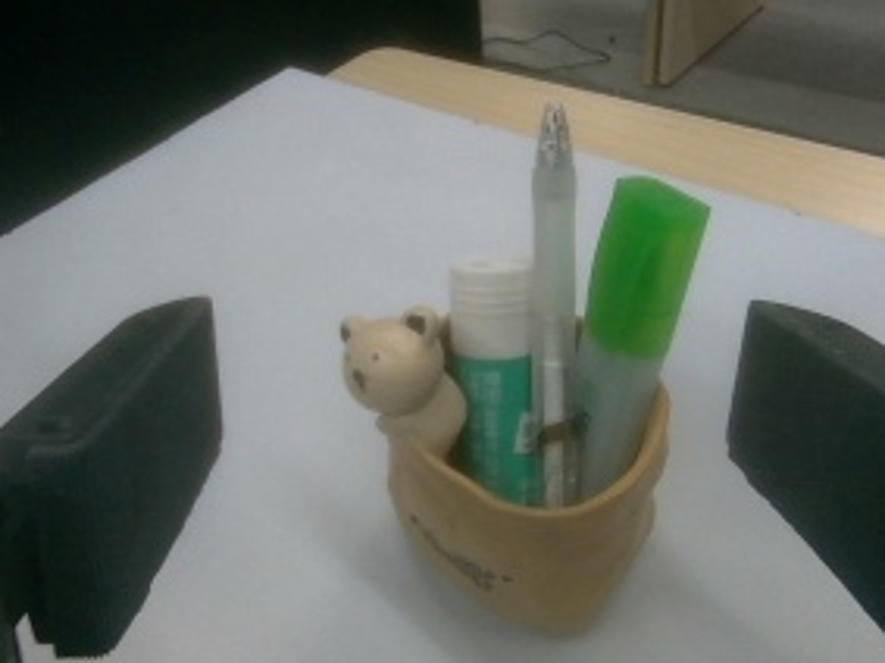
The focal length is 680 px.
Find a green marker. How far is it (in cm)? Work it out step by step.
Position in the image: (655, 226)
Edge pixels: (586, 329), (664, 352)
Span in the image = √((664 − 586)² + (352 − 329)²) = 81 px
Actual span ≈ 2.0 cm
Distance from the camera = focal length × actual span / span in the image = 680 × 2.0 / 81 = 16.8 cm
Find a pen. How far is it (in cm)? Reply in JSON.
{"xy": [551, 173], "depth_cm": 16.9}
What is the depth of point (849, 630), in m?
0.199
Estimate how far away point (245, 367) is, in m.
0.319
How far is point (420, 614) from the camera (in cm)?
22.3
